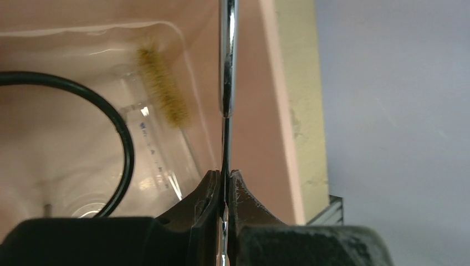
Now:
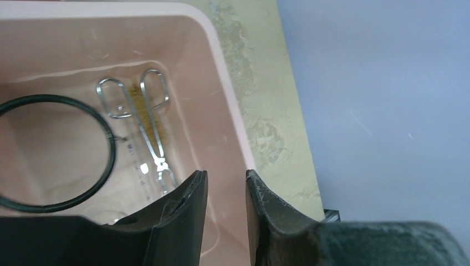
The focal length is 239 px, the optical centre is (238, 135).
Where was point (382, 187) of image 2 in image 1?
[398, 183]
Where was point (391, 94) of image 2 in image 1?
[434, 86]
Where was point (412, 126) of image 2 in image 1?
[451, 124]
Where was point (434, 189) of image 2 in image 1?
[459, 192]
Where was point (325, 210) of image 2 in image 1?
[328, 195]
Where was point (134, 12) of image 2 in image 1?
out of view
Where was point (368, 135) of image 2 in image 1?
[394, 127]
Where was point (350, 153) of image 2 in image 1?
[369, 143]
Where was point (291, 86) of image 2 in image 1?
[314, 62]
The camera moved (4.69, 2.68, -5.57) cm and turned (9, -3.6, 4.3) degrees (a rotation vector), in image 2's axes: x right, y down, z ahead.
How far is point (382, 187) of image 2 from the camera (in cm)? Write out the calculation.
Same point in image 1: (398, 183)
Lens distortion: small
Corrected for the turn = (398, 183) rotated by (-9, 3.6, -4.3) degrees = (433, 213)
Parallax in x = 433 − 382 = 51 px
Pixels from centre = 433 − 238 = 195 px
Depth = (focal length × move right − pixels from centre × move ahead) ÷ parallax = (239 × 4.69 − 195 × (-5.57)) ÷ 51 = (1120.91 − (-1086.15)) ÷ 51 = 2207.06 ÷ 51 = 43.3 cm
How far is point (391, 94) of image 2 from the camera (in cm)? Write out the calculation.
Same point in image 1: (434, 86)
Lens distortion: small
Corrected for the turn = (434, 86) rotated by (-9, 3.6, -4.3) degrees = (452, 107)
Parallax in x = 452 − 391 = 61 px
Pixels from centre = 452 − 238 = 214 px
Depth = (focal length × move right − pixels from centre × move ahead) ÷ parallax = (239 × 4.69 − 214 × (-5.57)) ÷ 61 = (1120.91 − (-1191.98)) ÷ 61 = 2312.89 ÷ 61 = 37.9 cm
